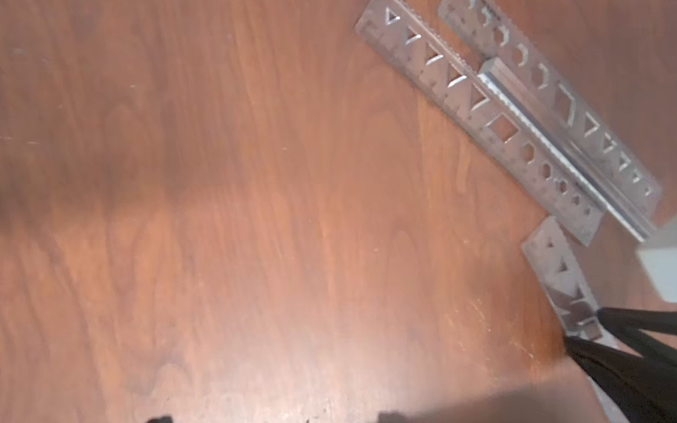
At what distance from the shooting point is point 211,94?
0.18 meters

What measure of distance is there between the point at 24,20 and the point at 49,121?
0.04 metres

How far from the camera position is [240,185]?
0.618 ft

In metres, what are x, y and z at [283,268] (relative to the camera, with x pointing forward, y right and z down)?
(0.200, -0.030, 0.028)

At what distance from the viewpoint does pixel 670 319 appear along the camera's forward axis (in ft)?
0.82

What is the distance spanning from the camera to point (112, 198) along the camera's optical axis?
6.41 inches

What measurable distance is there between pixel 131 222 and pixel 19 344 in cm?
6.7

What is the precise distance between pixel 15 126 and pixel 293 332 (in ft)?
0.52

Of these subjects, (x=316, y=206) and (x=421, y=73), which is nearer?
(x=316, y=206)

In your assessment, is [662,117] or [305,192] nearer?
[305,192]

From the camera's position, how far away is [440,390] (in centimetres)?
24.5

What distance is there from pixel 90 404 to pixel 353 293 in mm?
137

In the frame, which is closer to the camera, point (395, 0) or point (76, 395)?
point (76, 395)

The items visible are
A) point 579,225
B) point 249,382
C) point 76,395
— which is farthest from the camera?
point 579,225

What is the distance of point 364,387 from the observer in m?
0.22

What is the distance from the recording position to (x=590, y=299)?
29.4cm

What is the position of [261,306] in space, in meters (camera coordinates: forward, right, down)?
(0.196, -0.040, 0.046)

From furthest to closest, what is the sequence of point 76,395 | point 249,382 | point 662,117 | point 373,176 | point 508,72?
1. point 662,117
2. point 508,72
3. point 373,176
4. point 249,382
5. point 76,395

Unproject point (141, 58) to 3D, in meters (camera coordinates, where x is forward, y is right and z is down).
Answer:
(0.166, -0.091, -0.066)

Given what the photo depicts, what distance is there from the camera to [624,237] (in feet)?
1.00

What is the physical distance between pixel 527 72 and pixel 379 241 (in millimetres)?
142

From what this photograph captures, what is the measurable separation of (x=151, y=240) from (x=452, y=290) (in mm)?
173

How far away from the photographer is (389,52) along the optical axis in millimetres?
221
